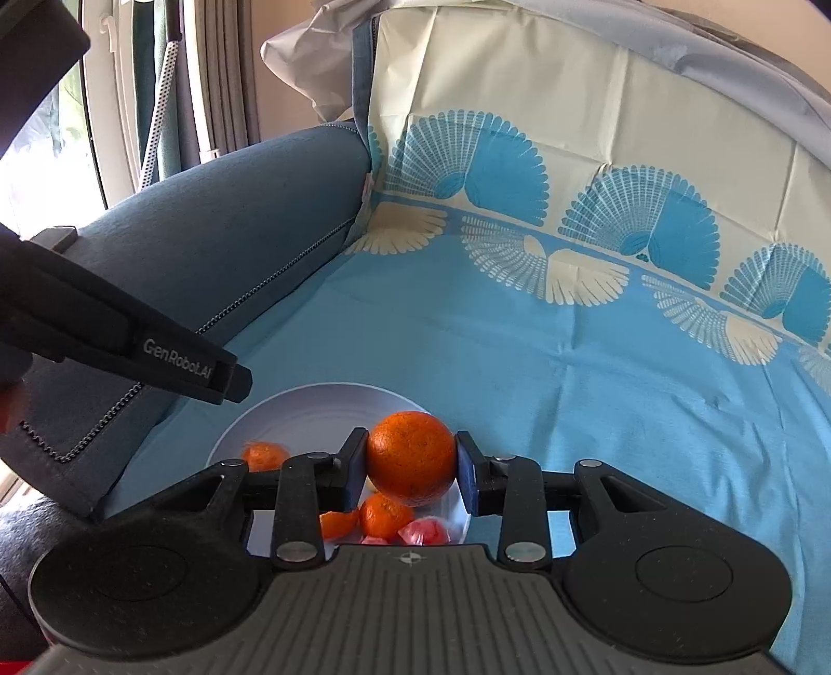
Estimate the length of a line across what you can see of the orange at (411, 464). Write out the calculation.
True size: about 3.2 cm
Endpoints: (411, 411), (411, 505)
Size in pixels = 505 - 411 = 94 px
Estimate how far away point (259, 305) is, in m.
0.43
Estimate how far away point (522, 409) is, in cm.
34.7
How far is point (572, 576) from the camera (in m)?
0.05
